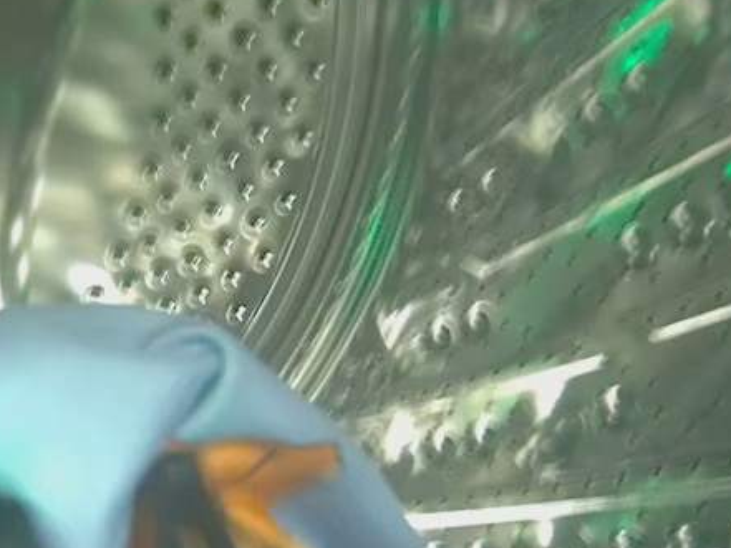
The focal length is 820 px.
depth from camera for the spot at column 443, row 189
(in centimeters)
34.9 cm

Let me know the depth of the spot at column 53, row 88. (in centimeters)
28.3 cm

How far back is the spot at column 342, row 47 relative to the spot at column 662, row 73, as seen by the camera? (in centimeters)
8.1 cm

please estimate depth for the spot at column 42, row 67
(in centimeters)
27.5 cm

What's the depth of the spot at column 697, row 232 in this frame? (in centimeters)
26.6 cm

